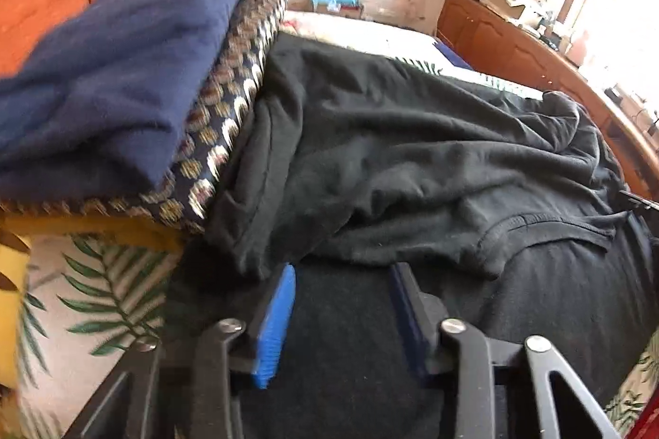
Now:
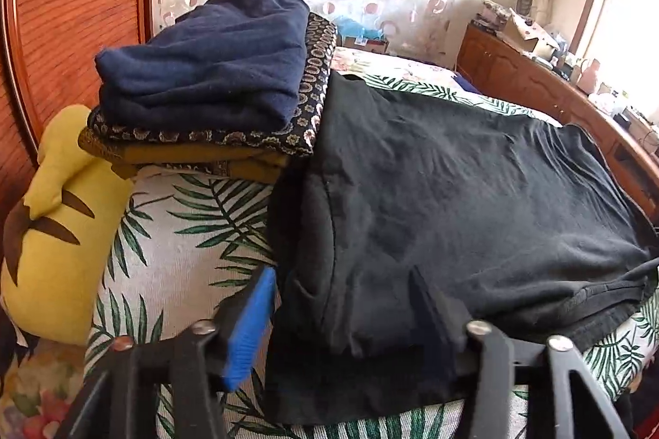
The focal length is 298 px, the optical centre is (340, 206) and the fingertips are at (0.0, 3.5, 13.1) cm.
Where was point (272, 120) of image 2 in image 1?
[134, 179]
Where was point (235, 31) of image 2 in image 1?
[122, 20]
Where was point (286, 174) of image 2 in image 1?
[189, 239]
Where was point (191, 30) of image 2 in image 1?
[72, 29]
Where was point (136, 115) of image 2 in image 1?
out of view
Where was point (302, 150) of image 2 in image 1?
[189, 225]
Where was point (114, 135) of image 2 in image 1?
out of view
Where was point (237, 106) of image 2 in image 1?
[88, 160]
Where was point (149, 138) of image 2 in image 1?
[13, 211]
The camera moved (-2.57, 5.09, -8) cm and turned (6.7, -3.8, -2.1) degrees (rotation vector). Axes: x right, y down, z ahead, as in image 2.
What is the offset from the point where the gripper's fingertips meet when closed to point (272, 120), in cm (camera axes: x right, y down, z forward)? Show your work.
Same point in image 1: (134, 179)
Lens distortion: too large to triangulate
Depth by eye ≈ 17.3 cm
Right of the camera ≈ -4.2 cm
Down from the camera ≈ -5.2 cm
Offset = (right, down, depth) − fingertips = (-4.2, -5.2, 17.3) − (0.0, 3.5, 13.1) = (-4.2, -8.7, 4.2) cm
Between the fingers? no
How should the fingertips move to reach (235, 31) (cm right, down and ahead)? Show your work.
Same point in image 1: (122, 20)
Lens distortion: too large to triangulate
Depth by eye ≈ 20.4 cm
Right of the camera ≈ -8.7 cm
Down from the camera ≈ -14.5 cm
Offset = (right, down, depth) − fingertips = (-8.7, -14.5, 20.4) − (0.0, 3.5, 13.1) = (-8.7, -18.0, 7.3) cm
Between the fingers? no
